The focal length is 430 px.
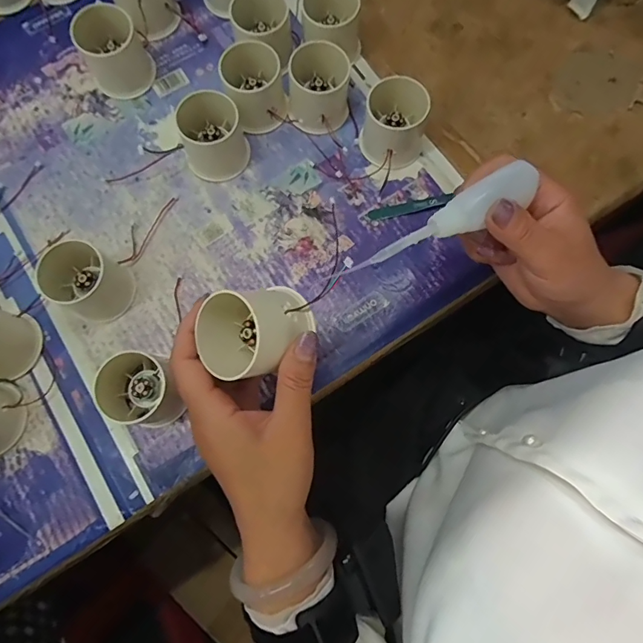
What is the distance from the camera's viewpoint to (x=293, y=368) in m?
0.245

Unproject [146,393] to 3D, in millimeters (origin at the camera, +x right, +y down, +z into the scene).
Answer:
(-129, 53, 317)

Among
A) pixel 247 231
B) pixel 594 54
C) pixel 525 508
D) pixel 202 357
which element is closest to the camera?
pixel 525 508

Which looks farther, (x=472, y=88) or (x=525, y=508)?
(x=472, y=88)

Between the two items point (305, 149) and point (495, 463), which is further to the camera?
point (305, 149)

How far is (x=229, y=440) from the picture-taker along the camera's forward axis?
0.237 m

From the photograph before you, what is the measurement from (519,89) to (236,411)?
38.9 centimetres

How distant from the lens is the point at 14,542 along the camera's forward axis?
1.064ft

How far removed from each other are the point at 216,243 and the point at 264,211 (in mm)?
50

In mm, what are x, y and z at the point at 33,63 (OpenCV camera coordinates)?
(-274, -246, 405)

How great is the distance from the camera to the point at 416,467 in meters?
0.401

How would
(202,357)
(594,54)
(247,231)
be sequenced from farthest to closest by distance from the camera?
1. (594,54)
2. (247,231)
3. (202,357)

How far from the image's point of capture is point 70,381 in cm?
34.7

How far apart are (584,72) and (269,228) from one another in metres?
0.335

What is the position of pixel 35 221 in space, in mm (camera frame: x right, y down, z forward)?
(-252, -89, 376)

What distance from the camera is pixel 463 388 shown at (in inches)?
16.62

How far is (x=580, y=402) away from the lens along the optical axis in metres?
0.244

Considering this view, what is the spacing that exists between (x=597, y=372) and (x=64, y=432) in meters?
0.384

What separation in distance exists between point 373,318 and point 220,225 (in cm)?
15.6

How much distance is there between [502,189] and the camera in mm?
241

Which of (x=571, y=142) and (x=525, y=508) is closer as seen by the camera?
(x=525, y=508)

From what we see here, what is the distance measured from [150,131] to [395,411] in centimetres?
35.5

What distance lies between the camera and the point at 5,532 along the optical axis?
1.068ft
